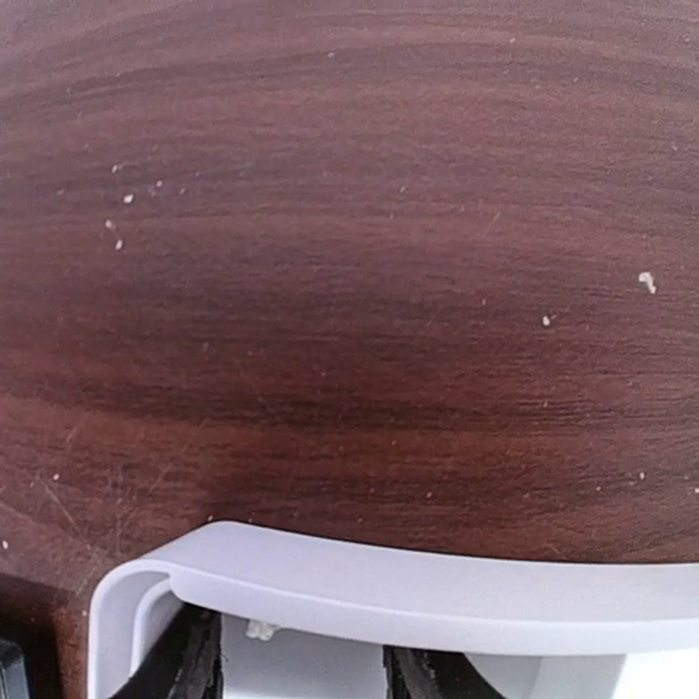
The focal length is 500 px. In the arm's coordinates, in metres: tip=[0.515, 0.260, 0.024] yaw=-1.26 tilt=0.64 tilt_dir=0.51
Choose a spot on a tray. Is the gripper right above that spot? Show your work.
Tray: at (405, 590)
Where the gripper would land: (309, 598)
Error right in the image ≈ 0.020 m
Error up in the image ≈ 0.010 m
Image right, in the arm's axes = (cos(yaw), sin(yaw)) = (cos(-1.26), sin(-1.26)) = (0.306, -0.952)
Image up, in the arm's axes = (-sin(yaw), cos(yaw)) = (0.952, 0.306)
Move = error right × image right + error up × image up = 0.020 × (0.306, -0.952) + 0.010 × (0.952, 0.306) = (0.016, -0.016) m
New position = tip + move = (0.515, 0.260) + (0.016, -0.016) = (0.531, 0.244) m
Length of the move = √(0.016² + (-0.016)²) = 0.023 m
Lined up (within 0.02 m)? 0.023 ≥ 0.02, so no
